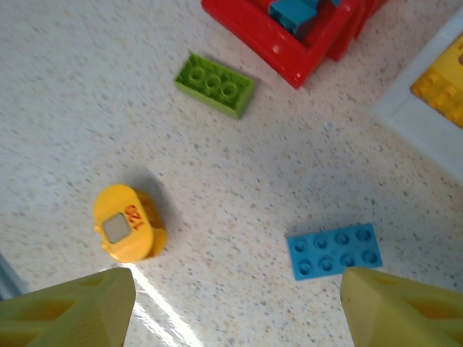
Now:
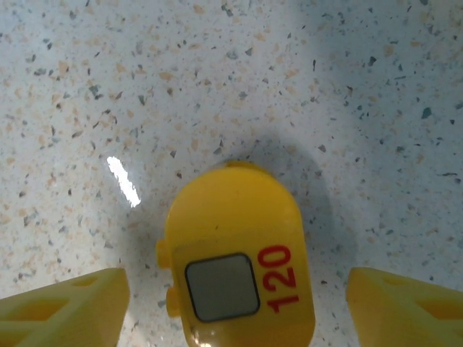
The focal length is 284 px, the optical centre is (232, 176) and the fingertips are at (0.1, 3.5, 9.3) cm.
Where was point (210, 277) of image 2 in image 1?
[111, 225]
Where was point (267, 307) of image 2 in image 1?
[133, 229]
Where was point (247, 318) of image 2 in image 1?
[127, 236]
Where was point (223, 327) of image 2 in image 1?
[120, 243]
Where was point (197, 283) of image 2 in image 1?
[108, 229]
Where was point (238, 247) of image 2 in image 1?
[117, 210]
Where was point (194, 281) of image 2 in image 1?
[107, 229]
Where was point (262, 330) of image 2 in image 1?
[134, 239]
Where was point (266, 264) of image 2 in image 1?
[128, 213]
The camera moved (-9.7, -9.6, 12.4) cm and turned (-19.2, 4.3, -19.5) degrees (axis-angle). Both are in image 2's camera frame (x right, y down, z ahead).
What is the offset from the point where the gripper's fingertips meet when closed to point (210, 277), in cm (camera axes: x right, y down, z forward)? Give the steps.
Match in image 1: (111, 225)
Lens distortion: small
Without the rotation = (111, 225) rotated by (19.2, -4.3, 19.5) degrees = (88, 81)
Parallax in y = 81 − 277 = -196 px
Pixels from centre = 81 − 176 = -95 px
Depth = (focal length × move down − pixels from centre × move ahead) / parallax = (284 × (-9.6) − (-95) × 12.4) / (-196) = (-2726.4 − (-1178)) / (-196) = -1548.4 / (-196) = 7.9 cm
Right of the camera = (x − centre x) × depth / focal length = (210 − 232) × 7.9 / 284 = -0.6 cm
Down from the camera = (y − centre y) × depth / focal length = (277 − 176) × 7.9 / 284 = 2.8 cm
Offset = (right, down, depth) − fingertips = (-0.6, 2.8, 7.9) − (0.1, 3.5, 9.3) = (-0.7, -0.7, -1.4) cm
Would closing now pinch that exact spot? maybe
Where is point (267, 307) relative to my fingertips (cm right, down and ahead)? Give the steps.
Match in image 1: (133, 229)
Lens distortion: small
Without the rotation = (133, 229) rotated by (19.2, -4.3, 19.5) degrees = (111, 93)
Parallax in y = 93 − 307 = -214 px
Pixels from centre = 93 − 176 = -83 px
Depth = (focal length × move down − pixels from centre × move ahead) / parallax = (284 × (-9.6) − (-83) × 12.4) / (-214) = (-2726.4 − (-1029.2)) / (-214) = -1697.2 / (-214) = 7.9 cm
Right of the camera = (x − centre x) × depth / focal length = (267 − 232) × 7.9 / 284 = 1.0 cm
Down from the camera = (y − centre y) × depth / focal length = (307 − 176) × 7.9 / 284 = 3.6 cm
Offset = (right, down, depth) − fingertips = (1.0, 3.6, 7.9) − (0.1, 3.5, 9.3) = (0.9, 0.1, -1.4) cm
Would closing now pinch that exact spot? yes
